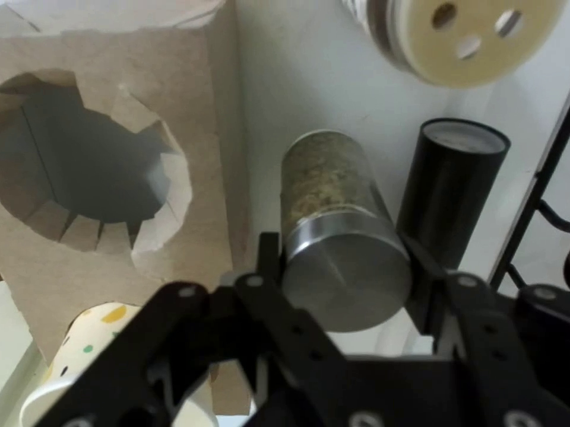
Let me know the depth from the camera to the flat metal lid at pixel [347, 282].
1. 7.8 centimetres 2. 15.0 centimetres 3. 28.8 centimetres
2

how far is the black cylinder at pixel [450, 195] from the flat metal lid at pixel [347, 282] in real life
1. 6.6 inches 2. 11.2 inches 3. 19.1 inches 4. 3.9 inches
4

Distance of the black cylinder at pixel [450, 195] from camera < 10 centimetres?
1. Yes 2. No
2

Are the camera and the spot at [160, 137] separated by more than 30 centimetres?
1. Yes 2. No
2

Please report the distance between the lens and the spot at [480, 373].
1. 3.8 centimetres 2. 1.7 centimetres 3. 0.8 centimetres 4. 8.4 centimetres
4

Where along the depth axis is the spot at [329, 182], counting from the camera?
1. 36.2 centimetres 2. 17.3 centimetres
2

